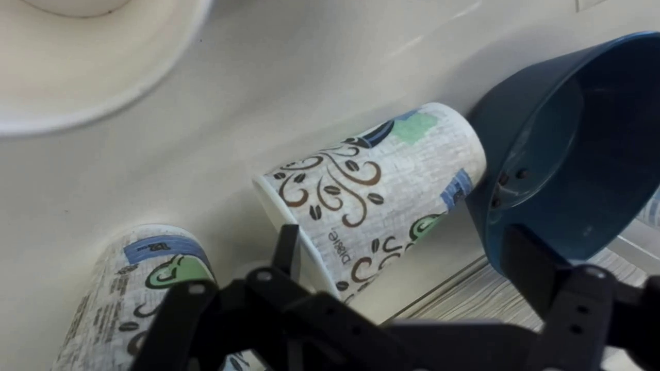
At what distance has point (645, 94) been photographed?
0.864 feet

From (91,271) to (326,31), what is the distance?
0.19 m

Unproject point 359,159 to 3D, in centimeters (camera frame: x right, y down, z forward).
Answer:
(1.4, -1.4, 19.4)

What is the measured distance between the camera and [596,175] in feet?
1.03

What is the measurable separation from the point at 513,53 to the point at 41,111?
0.27 metres

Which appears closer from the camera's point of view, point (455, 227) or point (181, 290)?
point (181, 290)

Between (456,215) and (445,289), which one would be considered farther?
(445,289)

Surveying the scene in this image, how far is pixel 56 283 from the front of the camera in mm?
215

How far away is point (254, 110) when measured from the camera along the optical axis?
211 millimetres

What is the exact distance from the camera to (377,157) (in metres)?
0.19

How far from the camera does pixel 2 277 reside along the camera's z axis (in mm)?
202

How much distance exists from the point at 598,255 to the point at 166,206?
0.34 meters

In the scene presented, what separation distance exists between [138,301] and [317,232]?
8.0cm

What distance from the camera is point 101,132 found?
188 millimetres

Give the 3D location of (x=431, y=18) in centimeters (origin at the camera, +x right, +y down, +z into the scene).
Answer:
(6.0, -10.2, 22.7)

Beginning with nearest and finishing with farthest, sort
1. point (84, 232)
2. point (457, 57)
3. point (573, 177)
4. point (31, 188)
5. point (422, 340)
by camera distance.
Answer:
point (422, 340) < point (31, 188) < point (84, 232) < point (457, 57) < point (573, 177)

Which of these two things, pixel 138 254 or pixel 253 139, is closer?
pixel 138 254

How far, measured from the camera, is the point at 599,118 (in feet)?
0.98

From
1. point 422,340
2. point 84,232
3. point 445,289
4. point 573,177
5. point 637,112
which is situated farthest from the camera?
point 445,289

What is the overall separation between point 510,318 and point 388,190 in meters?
0.21

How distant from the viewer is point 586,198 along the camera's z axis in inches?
12.44

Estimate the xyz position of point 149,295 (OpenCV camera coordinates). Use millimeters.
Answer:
(-78, 46, 162)

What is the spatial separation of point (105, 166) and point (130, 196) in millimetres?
21
